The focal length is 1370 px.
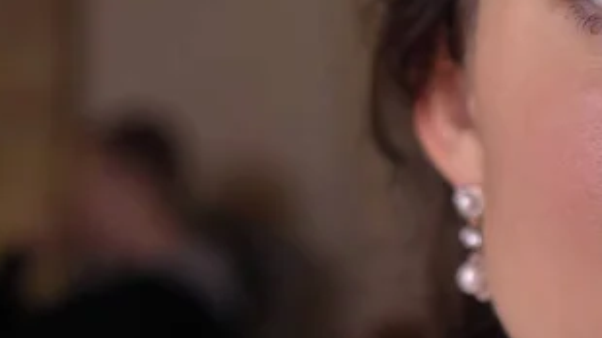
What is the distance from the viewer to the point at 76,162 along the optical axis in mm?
3541

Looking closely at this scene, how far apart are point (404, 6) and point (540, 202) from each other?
0.81 ft

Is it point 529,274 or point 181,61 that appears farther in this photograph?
point 181,61

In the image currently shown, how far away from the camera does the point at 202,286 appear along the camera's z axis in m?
3.02

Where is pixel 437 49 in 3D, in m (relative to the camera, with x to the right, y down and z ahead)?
(0.08, -0.07, 0.82)

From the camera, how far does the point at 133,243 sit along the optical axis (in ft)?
10.4

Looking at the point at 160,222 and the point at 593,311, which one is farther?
the point at 160,222

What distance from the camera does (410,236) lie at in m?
1.02

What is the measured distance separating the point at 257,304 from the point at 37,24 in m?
0.95

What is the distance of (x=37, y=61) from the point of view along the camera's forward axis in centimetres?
359

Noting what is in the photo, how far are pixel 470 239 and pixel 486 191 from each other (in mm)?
75

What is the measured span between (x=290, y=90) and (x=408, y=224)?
8.52ft

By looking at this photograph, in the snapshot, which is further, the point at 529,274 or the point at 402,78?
the point at 402,78

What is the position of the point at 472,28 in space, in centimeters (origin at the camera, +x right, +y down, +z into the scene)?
(9, -8, 75)

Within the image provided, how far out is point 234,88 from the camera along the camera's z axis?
361 cm

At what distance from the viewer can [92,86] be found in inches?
142

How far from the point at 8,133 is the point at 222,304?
90 cm

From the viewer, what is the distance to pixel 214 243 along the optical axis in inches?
132

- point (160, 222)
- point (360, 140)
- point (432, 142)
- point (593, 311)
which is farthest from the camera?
point (160, 222)

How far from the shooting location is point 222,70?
3601mm

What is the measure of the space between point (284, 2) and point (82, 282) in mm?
916

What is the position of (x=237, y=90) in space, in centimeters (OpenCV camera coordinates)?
(-17, -21, 361)

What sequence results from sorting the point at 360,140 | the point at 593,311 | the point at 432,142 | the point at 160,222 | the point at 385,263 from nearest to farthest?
the point at 593,311 < the point at 432,142 < the point at 360,140 < the point at 385,263 < the point at 160,222
